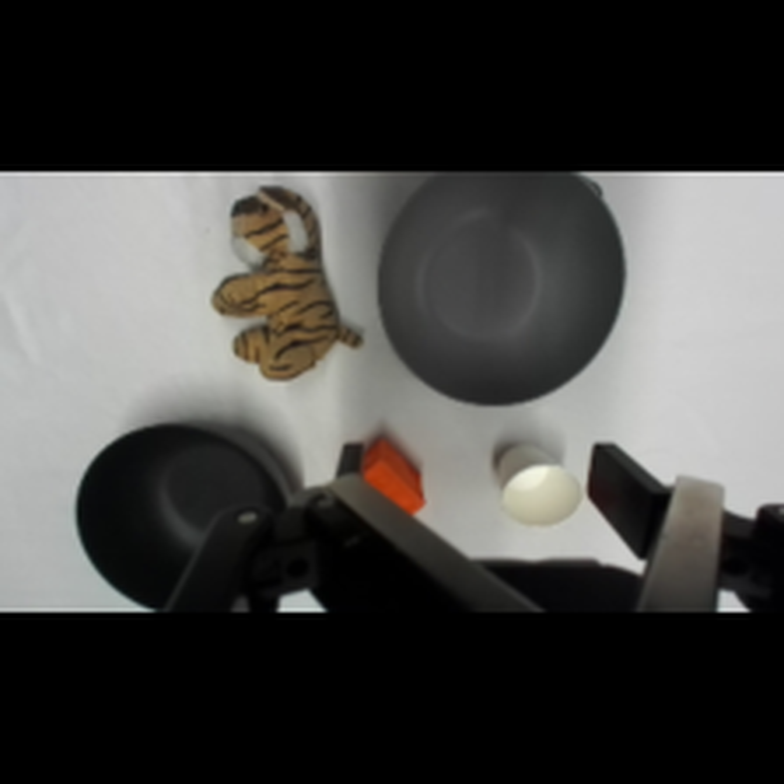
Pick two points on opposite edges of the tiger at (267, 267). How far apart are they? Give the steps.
Actual size ~ 12.5 cm
Opposite edges: (243, 202), (305, 369)
Apparent size = sqrt((305 - 243)**2 + (369 - 202)**2) = 178 px
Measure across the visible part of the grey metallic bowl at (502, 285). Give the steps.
Actual size ~ 17.9 cm
Opposite edges: (379, 288), (621, 288)
Apparent size = 621 - 379 = 242 px
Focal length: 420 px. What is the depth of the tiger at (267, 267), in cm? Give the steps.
Distance = focal length * actual size / apparent size = 420 * 12.5 / 178 = 29.5 cm
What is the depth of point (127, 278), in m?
0.356
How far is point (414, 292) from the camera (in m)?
0.351
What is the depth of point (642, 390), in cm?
38.5
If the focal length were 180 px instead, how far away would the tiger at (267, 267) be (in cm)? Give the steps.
Distance = focal length * actual size / apparent size = 180 * 12.5 / 178 = 12.6 cm
